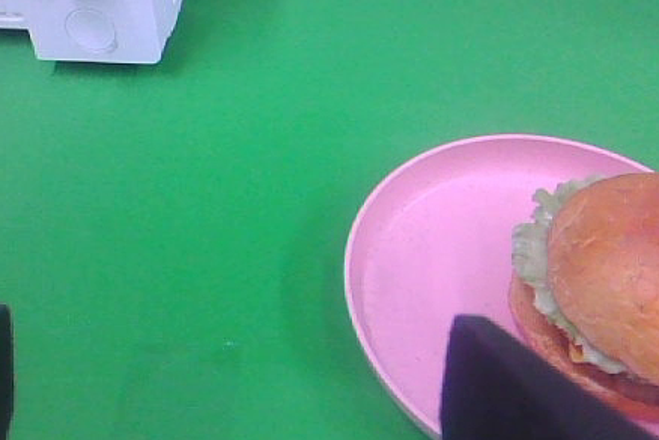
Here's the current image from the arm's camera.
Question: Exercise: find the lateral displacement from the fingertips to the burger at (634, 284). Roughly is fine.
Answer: 0.17 m to the right.

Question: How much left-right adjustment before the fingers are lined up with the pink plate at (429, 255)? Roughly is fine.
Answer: 0.11 m to the right.

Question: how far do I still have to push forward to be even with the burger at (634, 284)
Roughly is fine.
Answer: 0.17 m.

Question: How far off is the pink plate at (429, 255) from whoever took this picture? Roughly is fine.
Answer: 0.42 m.

